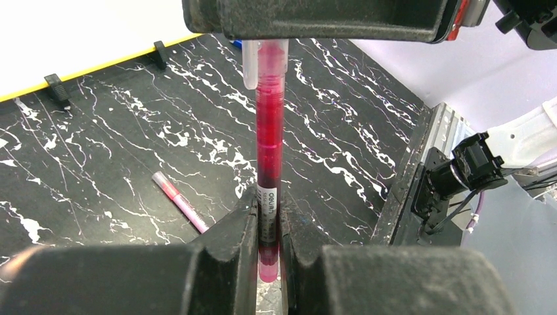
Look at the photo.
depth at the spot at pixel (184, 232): 344 millimetres
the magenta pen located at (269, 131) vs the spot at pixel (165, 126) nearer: the magenta pen located at (269, 131)
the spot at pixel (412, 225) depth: 502 millimetres
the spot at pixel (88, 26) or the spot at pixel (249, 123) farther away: the spot at pixel (249, 123)
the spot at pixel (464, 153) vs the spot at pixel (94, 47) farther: the spot at pixel (464, 153)
